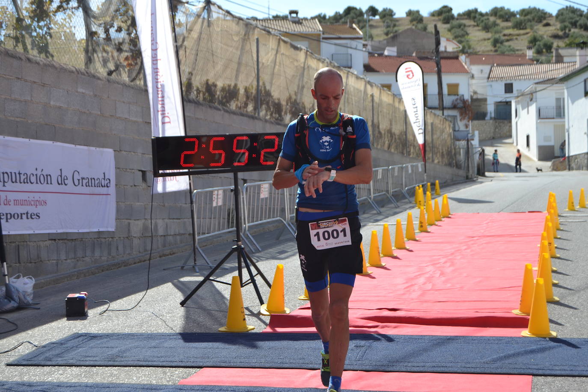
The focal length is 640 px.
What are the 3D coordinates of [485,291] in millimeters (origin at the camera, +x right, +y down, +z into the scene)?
(2184, 1088, 7262)

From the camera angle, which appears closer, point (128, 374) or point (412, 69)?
point (128, 374)

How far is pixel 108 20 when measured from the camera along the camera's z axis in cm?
1089

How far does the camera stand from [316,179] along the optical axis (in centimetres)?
376

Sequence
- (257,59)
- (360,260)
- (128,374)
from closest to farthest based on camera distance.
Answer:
(360,260)
(128,374)
(257,59)

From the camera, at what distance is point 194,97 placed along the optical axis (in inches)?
516

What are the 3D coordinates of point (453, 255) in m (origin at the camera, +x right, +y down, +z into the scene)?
(2.56, 0.96, 10.23)

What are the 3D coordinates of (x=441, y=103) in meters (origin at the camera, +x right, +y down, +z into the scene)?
(10.15, -6.38, 43.94)

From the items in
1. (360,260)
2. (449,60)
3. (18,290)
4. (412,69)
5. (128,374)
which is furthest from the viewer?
(449,60)

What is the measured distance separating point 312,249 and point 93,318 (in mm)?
3793

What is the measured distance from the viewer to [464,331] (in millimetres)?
5637

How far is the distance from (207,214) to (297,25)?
51.4m

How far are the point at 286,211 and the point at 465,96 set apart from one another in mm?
63077

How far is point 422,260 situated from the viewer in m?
10.1

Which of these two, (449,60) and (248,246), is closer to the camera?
(248,246)

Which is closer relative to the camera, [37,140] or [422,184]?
[37,140]

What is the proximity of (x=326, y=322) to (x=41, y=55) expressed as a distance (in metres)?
6.75

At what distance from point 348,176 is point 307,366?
1.67 meters

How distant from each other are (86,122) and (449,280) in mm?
5891

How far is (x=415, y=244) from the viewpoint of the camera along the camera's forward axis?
11.9 metres

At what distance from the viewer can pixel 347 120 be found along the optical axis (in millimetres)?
4102

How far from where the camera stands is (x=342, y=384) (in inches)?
172

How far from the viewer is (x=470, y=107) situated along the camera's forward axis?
68625mm
